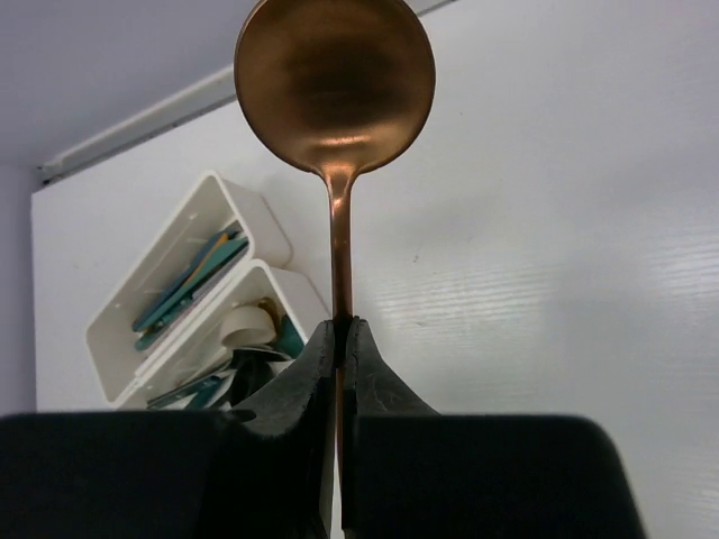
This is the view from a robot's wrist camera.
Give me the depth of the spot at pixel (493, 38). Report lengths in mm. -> It's about 320 millimeters away.
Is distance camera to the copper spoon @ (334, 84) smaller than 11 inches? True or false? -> true
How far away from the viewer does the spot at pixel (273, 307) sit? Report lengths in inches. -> Looks like 15.3 inches.
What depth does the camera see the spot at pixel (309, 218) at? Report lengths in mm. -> It's 403 millimeters away.
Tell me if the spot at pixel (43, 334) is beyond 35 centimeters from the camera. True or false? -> true
